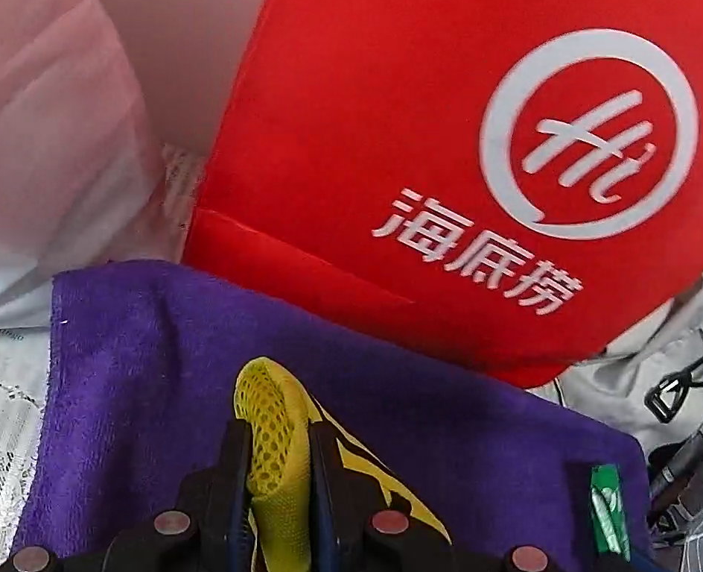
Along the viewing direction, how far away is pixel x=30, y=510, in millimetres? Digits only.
101
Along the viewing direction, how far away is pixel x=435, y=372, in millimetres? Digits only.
210
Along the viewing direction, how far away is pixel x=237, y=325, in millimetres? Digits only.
175
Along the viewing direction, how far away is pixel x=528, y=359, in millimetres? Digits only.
233
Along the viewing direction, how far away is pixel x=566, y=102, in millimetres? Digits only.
124
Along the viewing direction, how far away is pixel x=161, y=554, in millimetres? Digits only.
60
